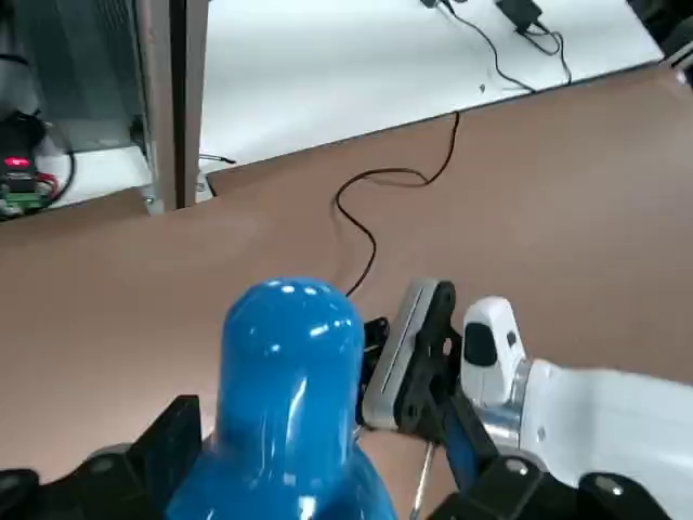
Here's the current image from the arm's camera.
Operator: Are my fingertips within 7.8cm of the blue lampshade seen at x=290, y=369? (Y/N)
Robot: Y
